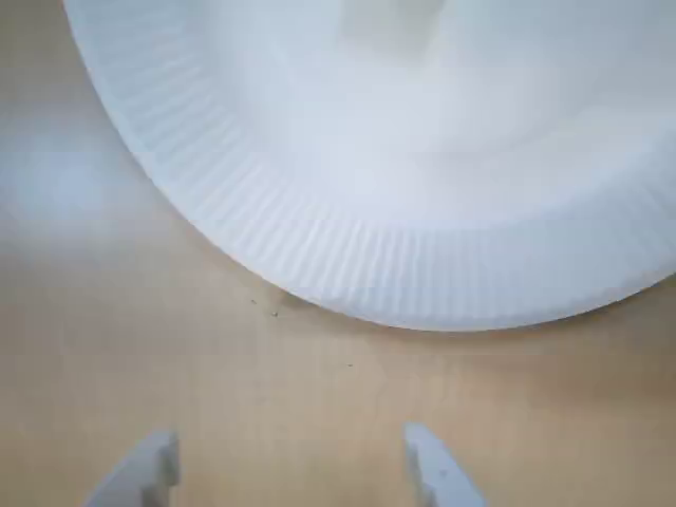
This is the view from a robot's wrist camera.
(1) Distance of the spot at (600,376) from the lens?
Solution: 0.116 meters from the camera.
(2) please estimate depth for the spot at (540,23)
Solution: About 0.084 meters from the camera.
(3) How much is the distance from the spot at (624,353) to the spot at (491,158)?
Solution: They're about 0.074 meters apart.
(4) Which one is closer to the lens, the spot at (590,82) or the spot at (624,353), in this image?
Solution: Should be the spot at (590,82).
(5) Give me the range from the camera to the spot at (64,75).
Solution: About 0.102 meters.
(6) Distance from camera to the spot at (491,158): does it exceed 0.2 meters?
Solution: No.
(7) please estimate depth for the spot at (570,121)
Solution: It's roughly 0.091 meters from the lens.
